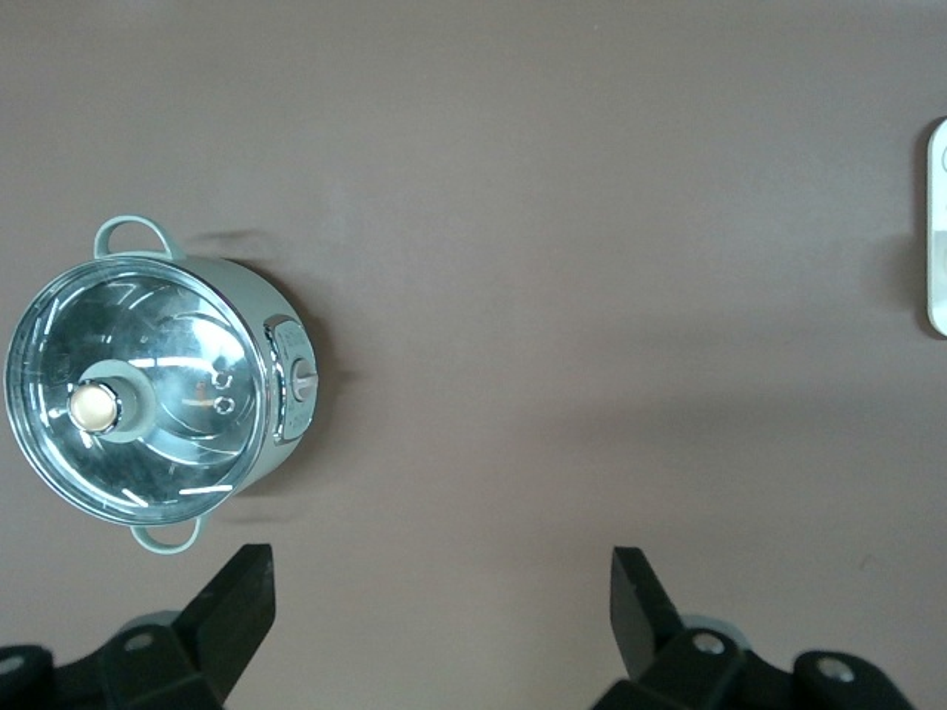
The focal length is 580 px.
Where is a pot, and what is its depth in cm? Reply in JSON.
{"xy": [218, 373], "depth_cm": 55.7}
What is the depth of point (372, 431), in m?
0.633
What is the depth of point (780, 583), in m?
0.625
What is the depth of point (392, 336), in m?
0.618
